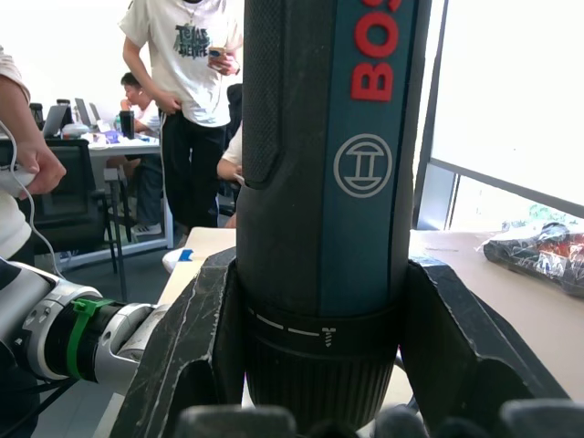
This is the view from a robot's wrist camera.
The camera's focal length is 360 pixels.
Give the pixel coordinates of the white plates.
No white plates in this image
